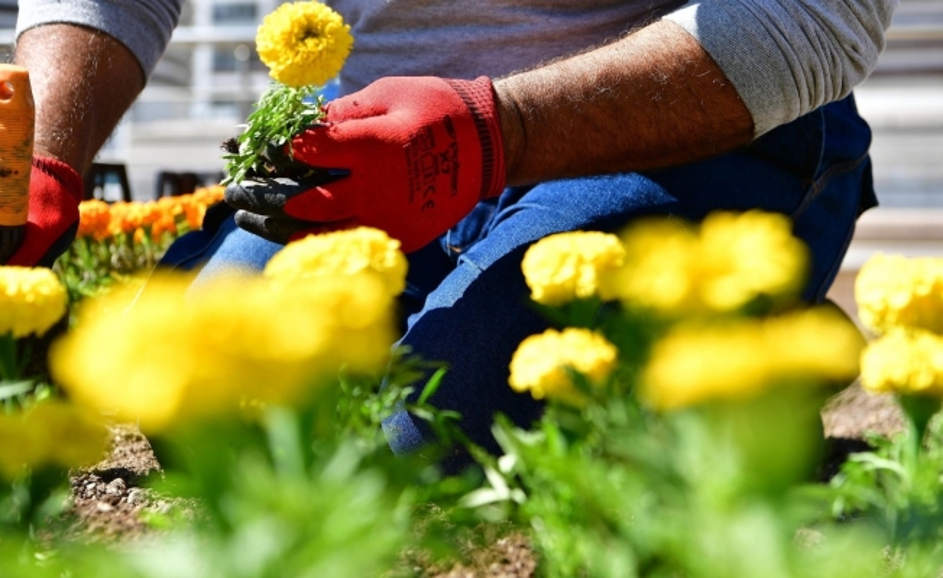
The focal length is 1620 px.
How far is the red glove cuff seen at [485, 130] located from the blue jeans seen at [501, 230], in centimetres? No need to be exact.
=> 18 centimetres
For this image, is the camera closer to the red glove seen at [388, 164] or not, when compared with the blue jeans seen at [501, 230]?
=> Yes
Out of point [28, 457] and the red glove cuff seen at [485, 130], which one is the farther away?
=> The red glove cuff seen at [485, 130]
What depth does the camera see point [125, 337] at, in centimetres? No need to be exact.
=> 61 centimetres
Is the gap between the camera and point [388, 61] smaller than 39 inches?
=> No
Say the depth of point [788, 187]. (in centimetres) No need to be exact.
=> 129 centimetres
